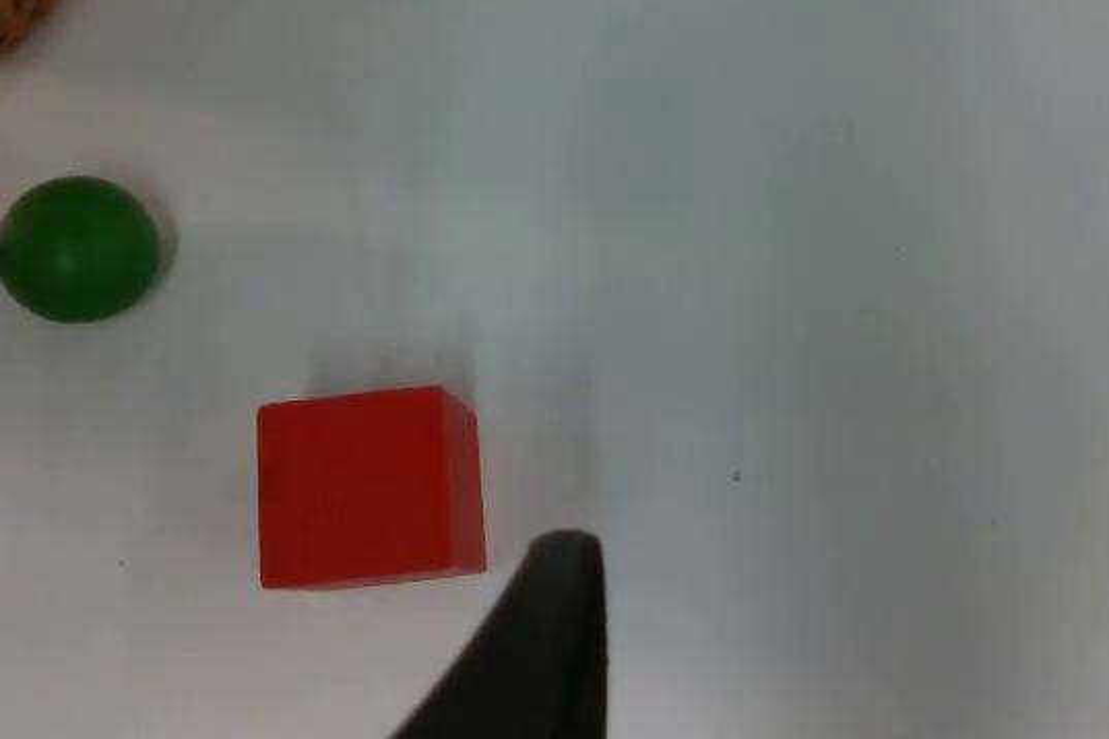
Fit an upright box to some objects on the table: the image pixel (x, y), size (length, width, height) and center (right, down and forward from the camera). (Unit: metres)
- red cube: [366, 488]; [0.052, 0.049, 0.051]; [-0.047, 0.035, 0.362] m

